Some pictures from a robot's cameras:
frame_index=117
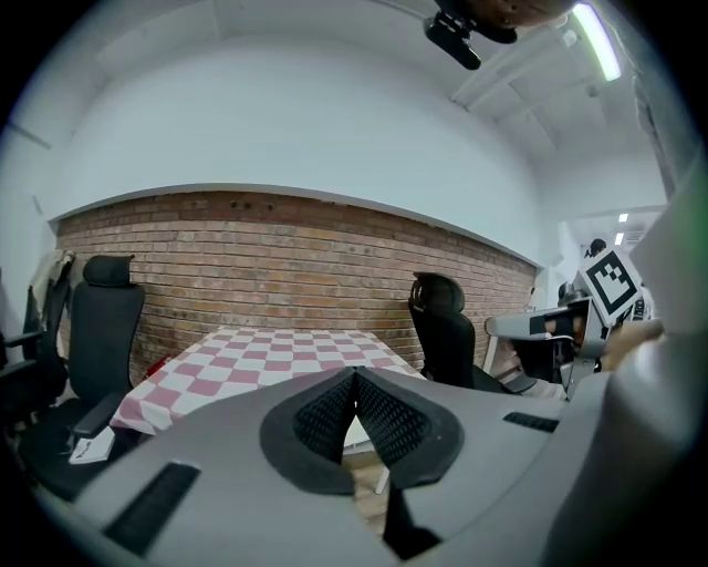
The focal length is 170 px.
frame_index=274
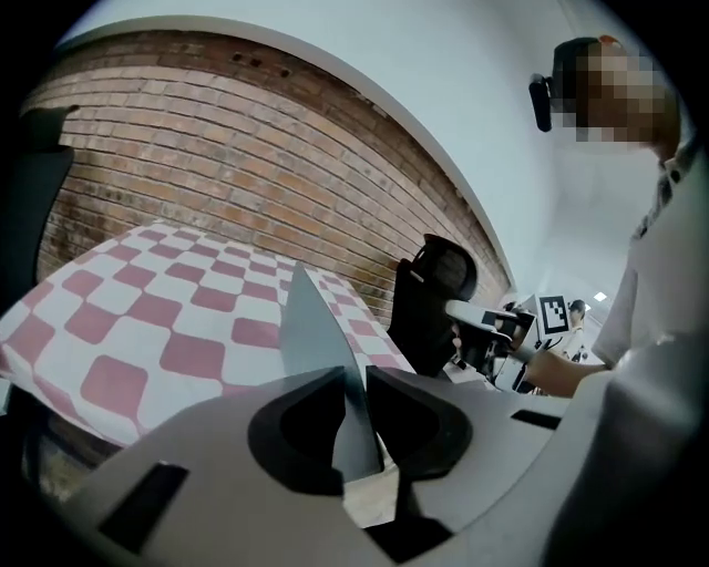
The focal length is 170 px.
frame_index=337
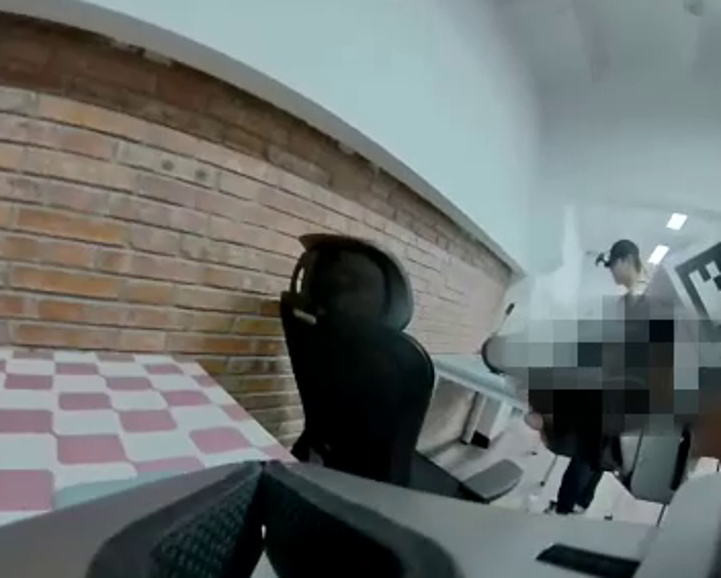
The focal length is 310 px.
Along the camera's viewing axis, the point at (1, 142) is 29.6 cm out.
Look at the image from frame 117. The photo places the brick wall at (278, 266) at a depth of 79.2 cm.
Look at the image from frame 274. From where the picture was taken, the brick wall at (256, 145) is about 40.8 cm away.
